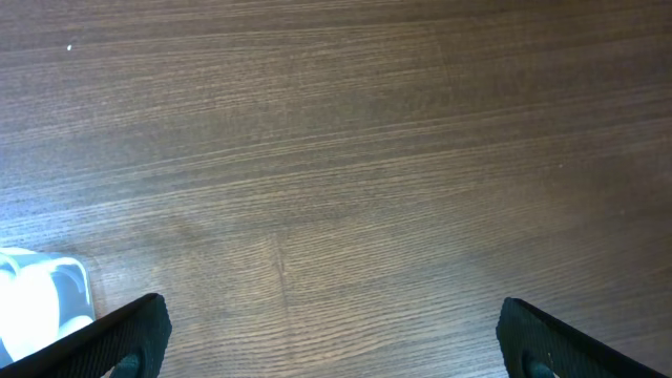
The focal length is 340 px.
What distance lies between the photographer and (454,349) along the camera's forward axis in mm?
258

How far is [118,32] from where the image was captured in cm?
27.4

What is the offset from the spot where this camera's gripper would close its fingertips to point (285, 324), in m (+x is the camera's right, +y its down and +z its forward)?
(-0.035, 0.066, 0.155)

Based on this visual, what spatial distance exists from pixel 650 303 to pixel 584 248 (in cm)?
6.9

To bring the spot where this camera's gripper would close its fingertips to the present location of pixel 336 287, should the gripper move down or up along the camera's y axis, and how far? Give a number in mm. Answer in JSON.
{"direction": "down", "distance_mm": 40}

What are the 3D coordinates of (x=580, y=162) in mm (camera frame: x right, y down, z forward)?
(215, -22, 294)

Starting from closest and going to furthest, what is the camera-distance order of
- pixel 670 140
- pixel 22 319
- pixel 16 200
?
pixel 22 319 → pixel 16 200 → pixel 670 140

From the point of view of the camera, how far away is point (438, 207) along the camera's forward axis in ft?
0.903

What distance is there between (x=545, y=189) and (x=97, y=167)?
0.360 metres

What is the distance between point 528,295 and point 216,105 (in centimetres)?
29.2

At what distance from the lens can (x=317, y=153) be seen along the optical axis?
27.3cm

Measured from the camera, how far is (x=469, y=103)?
29.3 cm

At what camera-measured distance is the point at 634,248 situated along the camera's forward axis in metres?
0.285

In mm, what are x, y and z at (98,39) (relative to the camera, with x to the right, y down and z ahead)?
(-189, -120, 272)

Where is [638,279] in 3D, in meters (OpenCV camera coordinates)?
(0.255, 0.077, 0.281)

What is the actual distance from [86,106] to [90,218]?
88 mm

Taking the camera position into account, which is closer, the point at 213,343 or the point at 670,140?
the point at 213,343

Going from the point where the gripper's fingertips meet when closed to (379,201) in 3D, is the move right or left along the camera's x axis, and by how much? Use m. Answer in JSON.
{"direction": "right", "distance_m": 0.037}

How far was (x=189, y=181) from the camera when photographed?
26.0cm

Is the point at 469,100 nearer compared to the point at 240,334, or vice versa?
the point at 240,334

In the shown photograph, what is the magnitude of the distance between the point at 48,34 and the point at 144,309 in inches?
11.80

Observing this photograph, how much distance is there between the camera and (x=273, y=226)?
0.855 ft

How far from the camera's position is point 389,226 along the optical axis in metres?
0.269

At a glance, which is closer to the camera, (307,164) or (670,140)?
(307,164)

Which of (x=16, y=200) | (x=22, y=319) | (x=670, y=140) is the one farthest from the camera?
(x=670, y=140)

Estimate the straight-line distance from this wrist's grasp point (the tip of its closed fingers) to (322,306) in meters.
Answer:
0.169

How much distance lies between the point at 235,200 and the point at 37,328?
0.151 meters
